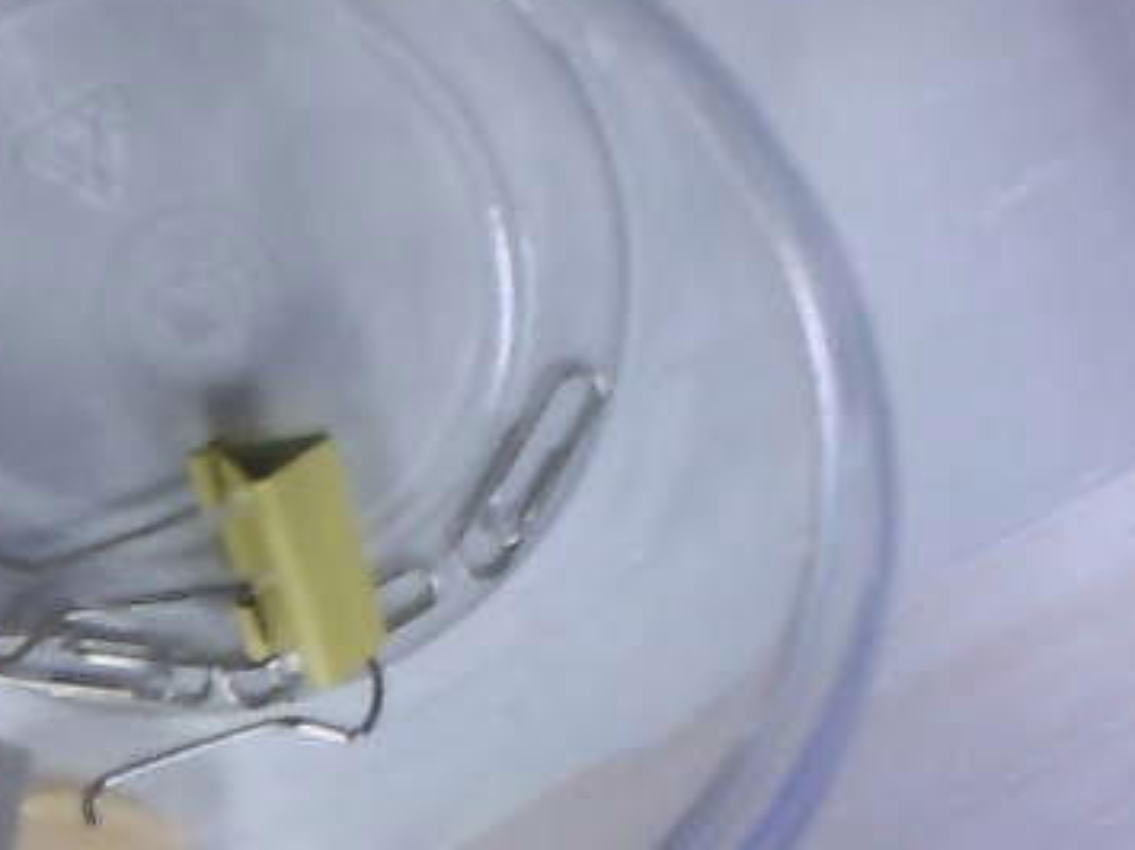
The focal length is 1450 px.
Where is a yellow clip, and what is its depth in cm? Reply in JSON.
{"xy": [279, 500], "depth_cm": 15.1}
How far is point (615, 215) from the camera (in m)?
0.161
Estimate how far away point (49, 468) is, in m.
0.161
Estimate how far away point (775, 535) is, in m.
0.177
